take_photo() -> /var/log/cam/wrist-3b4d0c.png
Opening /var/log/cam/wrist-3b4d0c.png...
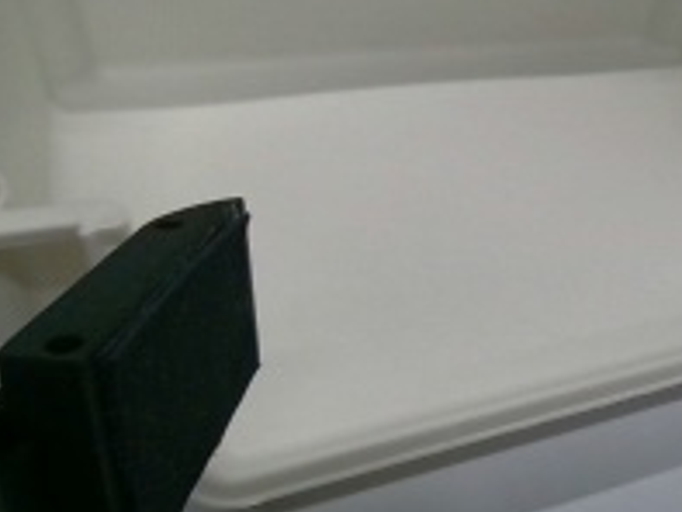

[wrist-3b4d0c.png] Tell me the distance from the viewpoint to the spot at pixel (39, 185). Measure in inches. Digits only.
9.0
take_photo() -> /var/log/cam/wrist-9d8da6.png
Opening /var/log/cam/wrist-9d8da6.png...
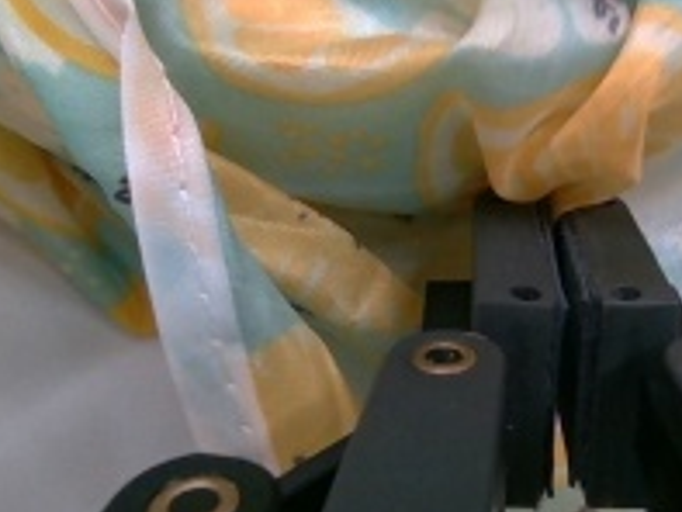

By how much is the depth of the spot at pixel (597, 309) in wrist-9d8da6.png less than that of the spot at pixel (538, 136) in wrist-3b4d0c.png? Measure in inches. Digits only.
8.2
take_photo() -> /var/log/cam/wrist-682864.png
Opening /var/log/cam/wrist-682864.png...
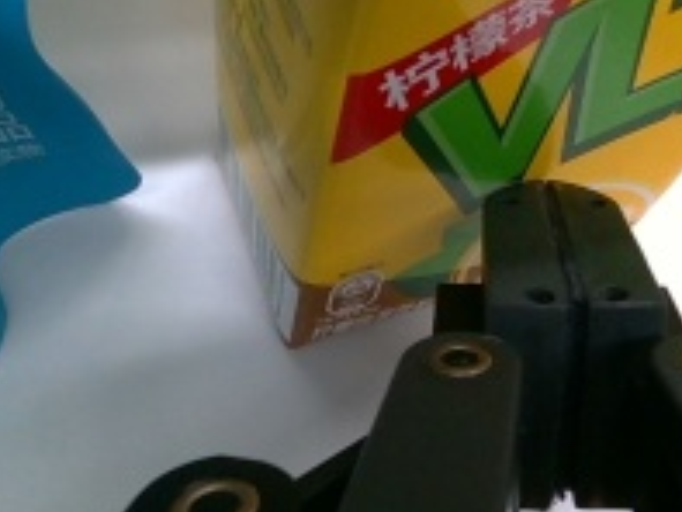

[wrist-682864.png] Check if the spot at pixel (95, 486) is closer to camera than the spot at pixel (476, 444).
No
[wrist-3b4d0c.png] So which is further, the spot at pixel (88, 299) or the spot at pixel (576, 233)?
spot at pixel (576, 233)
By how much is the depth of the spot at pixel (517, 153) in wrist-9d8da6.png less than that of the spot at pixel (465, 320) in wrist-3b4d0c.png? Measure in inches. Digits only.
4.7
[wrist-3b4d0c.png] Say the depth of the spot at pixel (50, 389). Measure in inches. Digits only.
2.9
